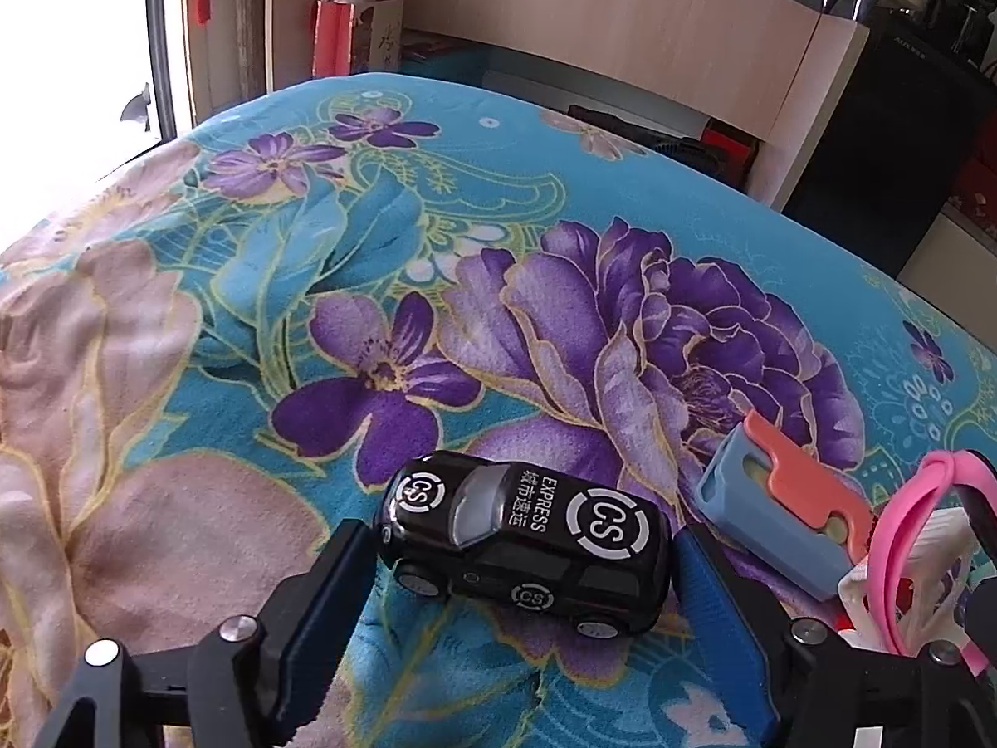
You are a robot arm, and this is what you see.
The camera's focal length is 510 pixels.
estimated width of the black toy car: 32 mm.
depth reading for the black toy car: 103 mm.
